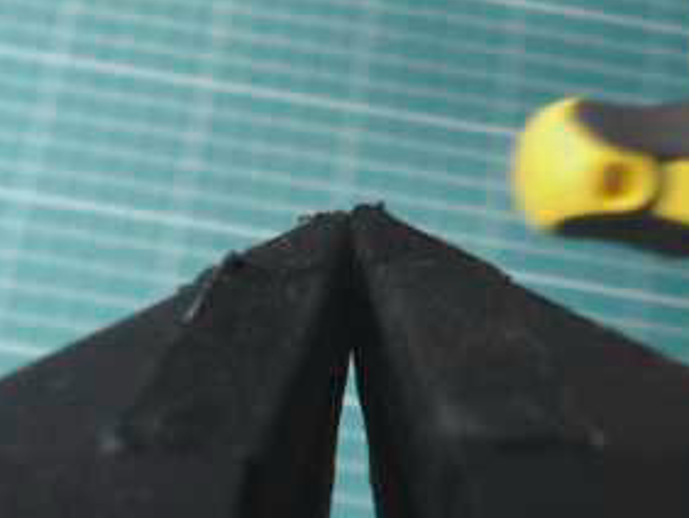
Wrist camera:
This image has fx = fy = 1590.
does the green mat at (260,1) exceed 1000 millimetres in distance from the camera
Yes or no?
no
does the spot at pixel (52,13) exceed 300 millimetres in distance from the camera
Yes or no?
yes
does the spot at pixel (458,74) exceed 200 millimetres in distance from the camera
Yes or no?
yes
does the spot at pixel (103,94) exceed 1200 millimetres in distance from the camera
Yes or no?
no
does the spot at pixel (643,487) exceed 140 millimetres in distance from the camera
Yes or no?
no
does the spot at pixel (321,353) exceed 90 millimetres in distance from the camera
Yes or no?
yes
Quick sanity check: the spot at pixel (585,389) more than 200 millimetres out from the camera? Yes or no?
no
